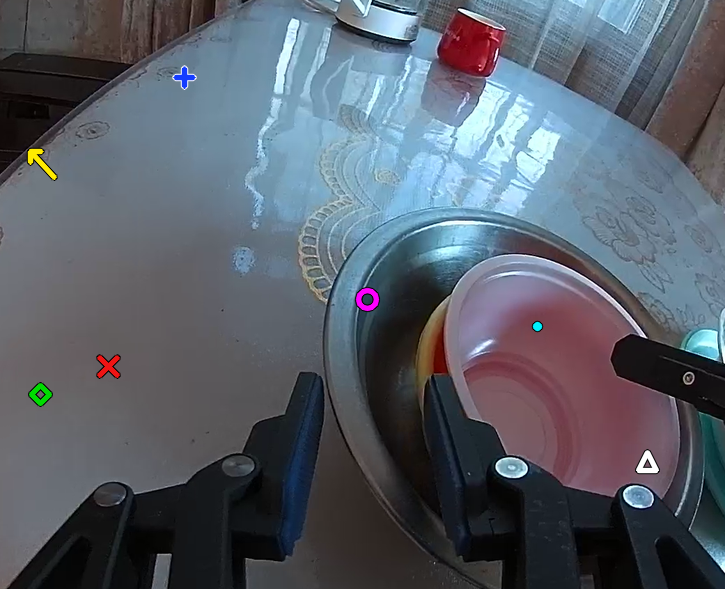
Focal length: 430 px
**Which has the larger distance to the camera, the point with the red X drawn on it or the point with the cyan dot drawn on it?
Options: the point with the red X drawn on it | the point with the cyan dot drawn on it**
the point with the cyan dot drawn on it

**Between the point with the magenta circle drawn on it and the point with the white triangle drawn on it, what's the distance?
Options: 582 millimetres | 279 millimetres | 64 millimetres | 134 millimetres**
134 millimetres

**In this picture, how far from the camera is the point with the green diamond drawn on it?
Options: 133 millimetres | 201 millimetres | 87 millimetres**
133 millimetres

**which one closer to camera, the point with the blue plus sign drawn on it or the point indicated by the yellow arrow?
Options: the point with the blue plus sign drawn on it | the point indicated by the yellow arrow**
the point indicated by the yellow arrow

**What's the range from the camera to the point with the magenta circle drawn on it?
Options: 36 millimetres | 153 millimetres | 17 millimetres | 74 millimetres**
153 millimetres

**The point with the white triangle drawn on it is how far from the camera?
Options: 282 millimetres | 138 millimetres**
138 millimetres

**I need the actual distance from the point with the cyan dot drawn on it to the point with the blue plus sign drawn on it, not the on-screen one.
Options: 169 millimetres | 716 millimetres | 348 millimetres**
348 millimetres

